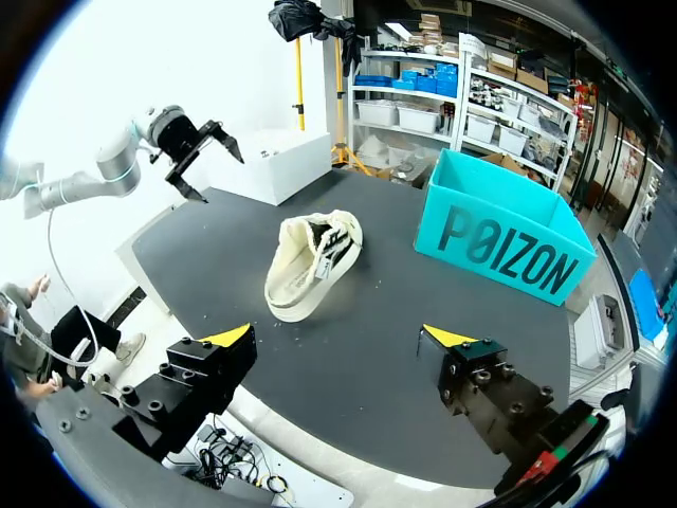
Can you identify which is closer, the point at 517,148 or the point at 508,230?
the point at 508,230

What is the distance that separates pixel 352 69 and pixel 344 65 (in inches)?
5.74

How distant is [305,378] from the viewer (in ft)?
0.882

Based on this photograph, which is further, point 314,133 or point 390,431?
point 314,133

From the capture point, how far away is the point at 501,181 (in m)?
0.475

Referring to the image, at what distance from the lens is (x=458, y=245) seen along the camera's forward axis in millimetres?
383

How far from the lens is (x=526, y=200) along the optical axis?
45.3 cm

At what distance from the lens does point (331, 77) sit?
190.3 centimetres

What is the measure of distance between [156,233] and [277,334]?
0.573 m

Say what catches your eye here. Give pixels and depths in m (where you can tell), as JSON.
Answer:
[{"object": "shoe", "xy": [310, 266]}, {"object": "shoebox", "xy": [507, 237], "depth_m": 0.315}]

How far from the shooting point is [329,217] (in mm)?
404

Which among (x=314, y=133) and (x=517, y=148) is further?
(x=517, y=148)

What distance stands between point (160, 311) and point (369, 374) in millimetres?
1568

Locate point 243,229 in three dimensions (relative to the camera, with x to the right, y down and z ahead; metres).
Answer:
(-0.237, -0.055, 0.522)

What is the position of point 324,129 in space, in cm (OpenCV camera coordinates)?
(-16.3, -136.5, 223.9)

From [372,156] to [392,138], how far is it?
1.200ft

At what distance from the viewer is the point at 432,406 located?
0.226 meters

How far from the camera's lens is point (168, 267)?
16.88 inches
